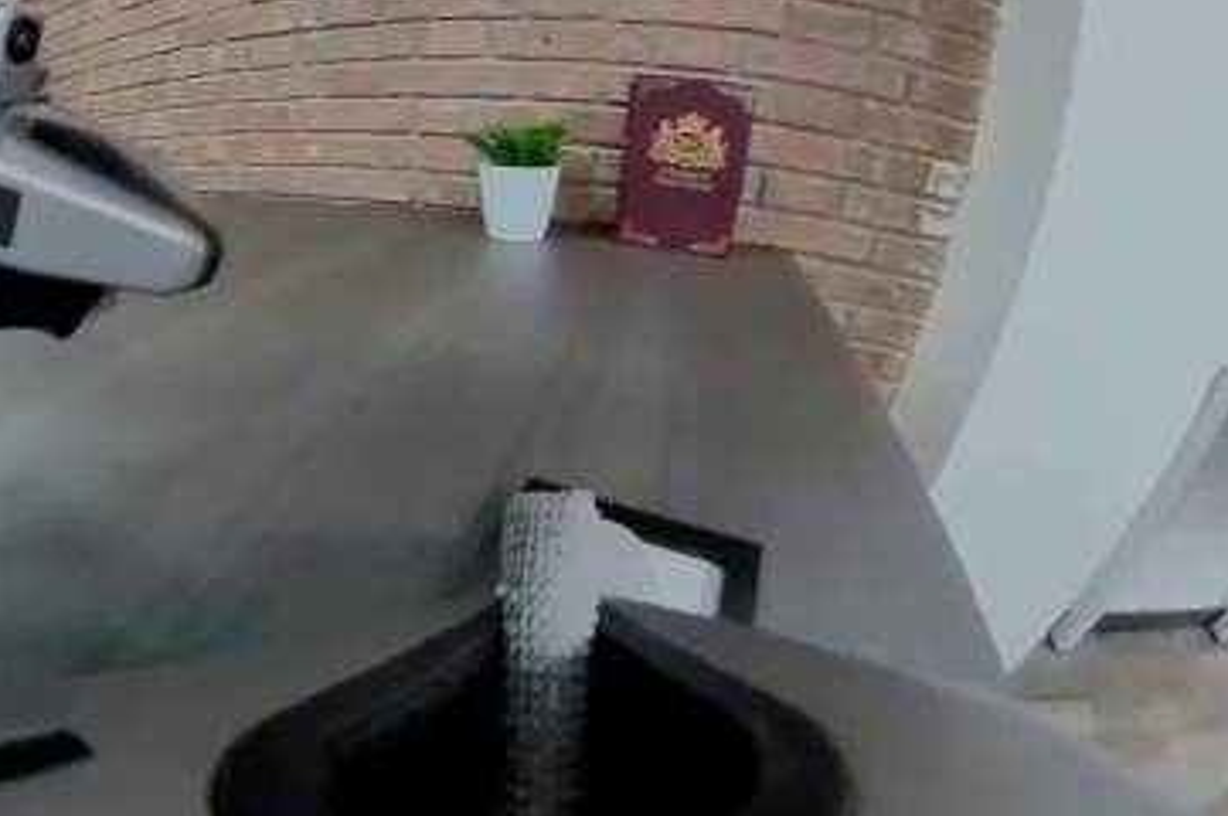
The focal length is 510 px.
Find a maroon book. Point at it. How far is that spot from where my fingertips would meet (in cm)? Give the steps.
Where the fingertips would meet: at (514, 588), depth ≈ 10.7 cm
Maroon book: at (688, 134), depth ≈ 60.8 cm
Forward = object depth − fingertip depth = 60.8 − 10.7 = 50.1 cm
Right of the fingertips ≈ 18.6 cm
Down from the fingertips ≈ -32.1 cm
Total distance = √(forward² + right² + down²) = √(50.1² + 18.6² + (-32.1)²) = 62.3 cm
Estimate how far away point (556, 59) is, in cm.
69.3
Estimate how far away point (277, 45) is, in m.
0.79
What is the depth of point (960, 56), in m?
0.53
